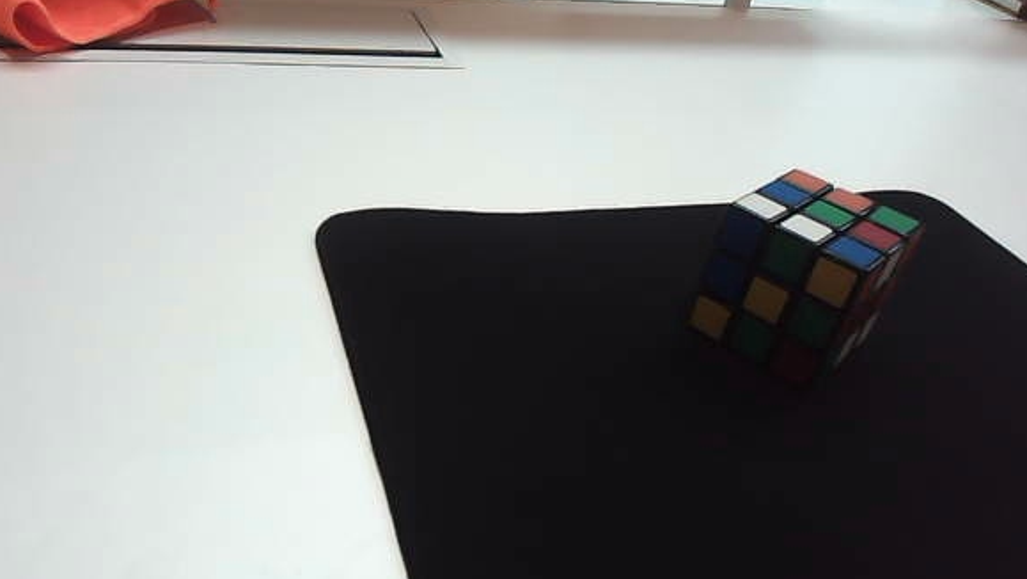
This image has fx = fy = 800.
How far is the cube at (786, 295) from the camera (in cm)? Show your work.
Physical span ~ 7.7 cm
Opposite edges: (753, 361), (842, 189)
Span in the image = sqrt((842 - 753)**2 + (361 - 189)**2) = 194 px
Depth = focal length * physical span / span in the image = 800 * 7.7 / 194 = 31.8 cm
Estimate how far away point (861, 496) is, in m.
0.280
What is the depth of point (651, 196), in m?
0.437
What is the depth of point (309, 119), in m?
0.455
